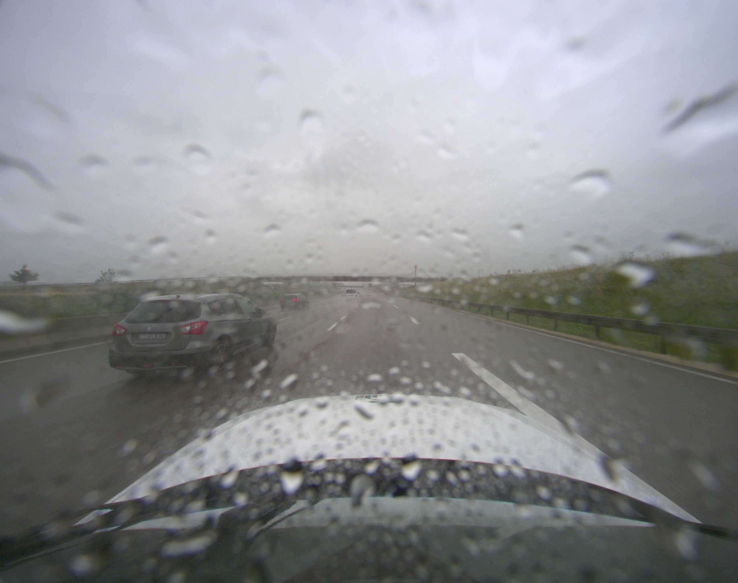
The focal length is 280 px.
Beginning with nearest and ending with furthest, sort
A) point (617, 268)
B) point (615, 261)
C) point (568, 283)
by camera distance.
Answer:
point (617, 268) → point (615, 261) → point (568, 283)

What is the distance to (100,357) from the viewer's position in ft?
10.3

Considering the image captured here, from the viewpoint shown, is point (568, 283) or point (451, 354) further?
point (568, 283)

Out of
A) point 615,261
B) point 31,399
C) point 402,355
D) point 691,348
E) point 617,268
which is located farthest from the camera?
point 615,261

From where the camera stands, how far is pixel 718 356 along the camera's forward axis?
6.63m

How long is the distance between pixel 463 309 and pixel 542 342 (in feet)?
50.1

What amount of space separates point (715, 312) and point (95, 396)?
50.5ft

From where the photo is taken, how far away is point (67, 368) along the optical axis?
296cm

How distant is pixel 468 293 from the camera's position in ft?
110

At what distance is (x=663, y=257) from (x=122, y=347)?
2025cm

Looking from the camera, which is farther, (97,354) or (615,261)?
(615,261)

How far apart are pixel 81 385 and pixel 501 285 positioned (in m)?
29.4

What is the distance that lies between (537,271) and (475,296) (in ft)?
25.6

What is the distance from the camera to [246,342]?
6098 mm

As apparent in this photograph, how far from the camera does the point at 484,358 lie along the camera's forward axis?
19.9 feet

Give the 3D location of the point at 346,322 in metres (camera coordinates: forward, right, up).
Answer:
(13.68, -1.40, -1.61)

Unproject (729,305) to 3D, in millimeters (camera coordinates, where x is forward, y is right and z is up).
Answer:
(8828, 11347, -483)

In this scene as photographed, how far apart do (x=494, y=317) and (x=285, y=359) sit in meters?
13.1

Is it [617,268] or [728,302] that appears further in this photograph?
[617,268]

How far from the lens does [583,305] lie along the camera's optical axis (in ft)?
47.8

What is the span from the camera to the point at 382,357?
636 centimetres

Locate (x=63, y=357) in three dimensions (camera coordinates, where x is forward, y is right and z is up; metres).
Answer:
(2.96, -3.33, -0.72)

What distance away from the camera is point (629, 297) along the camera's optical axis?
12.6 meters
